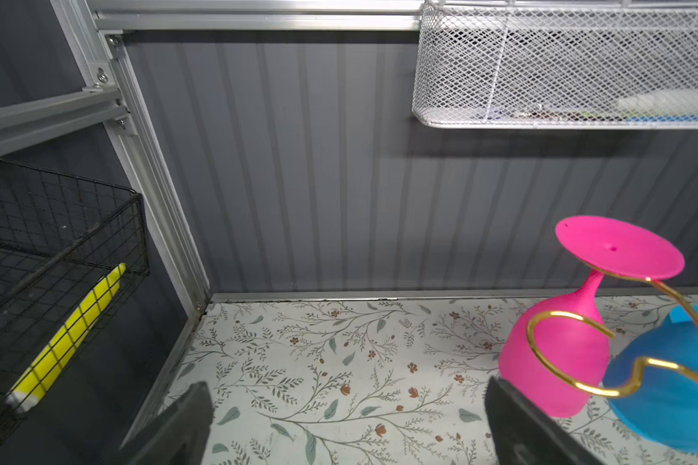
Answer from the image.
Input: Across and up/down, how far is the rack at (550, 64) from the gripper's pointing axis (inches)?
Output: 9.3 to the right / 4.3 up
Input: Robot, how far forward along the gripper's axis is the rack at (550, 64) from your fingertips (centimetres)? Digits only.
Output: 30.9
